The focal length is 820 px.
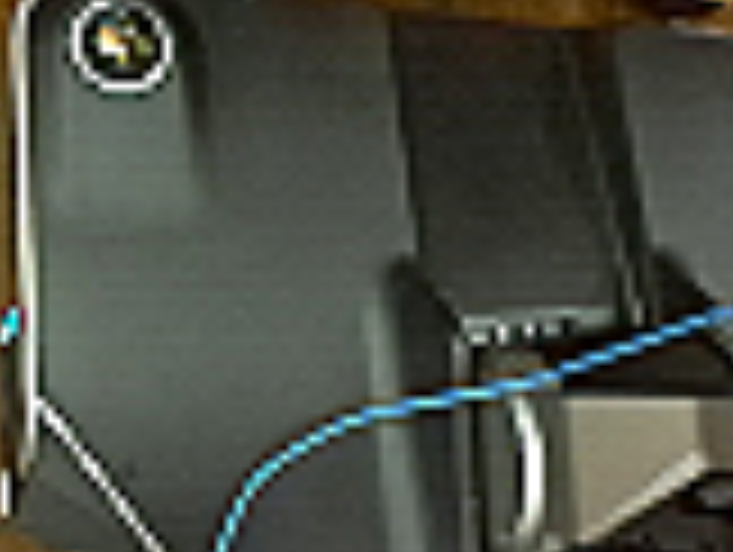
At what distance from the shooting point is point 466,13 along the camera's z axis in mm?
894

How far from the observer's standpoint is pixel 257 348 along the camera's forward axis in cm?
47.8

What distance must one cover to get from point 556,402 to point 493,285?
0.181m

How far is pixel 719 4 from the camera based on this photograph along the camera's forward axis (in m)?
0.960

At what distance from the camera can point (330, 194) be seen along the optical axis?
1.658ft

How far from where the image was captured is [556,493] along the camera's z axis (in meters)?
0.421

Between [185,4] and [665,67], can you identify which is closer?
[185,4]

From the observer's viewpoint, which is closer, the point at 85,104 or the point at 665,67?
the point at 85,104

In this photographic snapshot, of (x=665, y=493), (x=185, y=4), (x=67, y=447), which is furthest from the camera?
(x=185, y=4)

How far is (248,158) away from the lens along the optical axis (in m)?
0.493

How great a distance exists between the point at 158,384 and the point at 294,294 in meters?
0.092

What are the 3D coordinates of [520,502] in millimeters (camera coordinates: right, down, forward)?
(82, 120, 433)

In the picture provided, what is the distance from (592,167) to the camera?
616 millimetres

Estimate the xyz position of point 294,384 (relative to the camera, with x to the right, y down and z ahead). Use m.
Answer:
(-0.042, 0.063, 0.482)

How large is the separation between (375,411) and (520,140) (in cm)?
25.9

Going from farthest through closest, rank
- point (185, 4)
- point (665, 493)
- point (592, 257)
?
point (592, 257), point (185, 4), point (665, 493)

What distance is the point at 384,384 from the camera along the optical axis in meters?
0.488

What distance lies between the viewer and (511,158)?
60.0cm

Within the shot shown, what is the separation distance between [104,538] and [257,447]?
9.3 cm

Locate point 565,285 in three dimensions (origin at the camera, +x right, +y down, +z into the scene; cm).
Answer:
(14.6, 0.7, 59.4)

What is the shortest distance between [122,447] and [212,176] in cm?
16.0

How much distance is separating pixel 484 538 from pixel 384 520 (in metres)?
0.060

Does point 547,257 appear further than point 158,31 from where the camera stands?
Yes
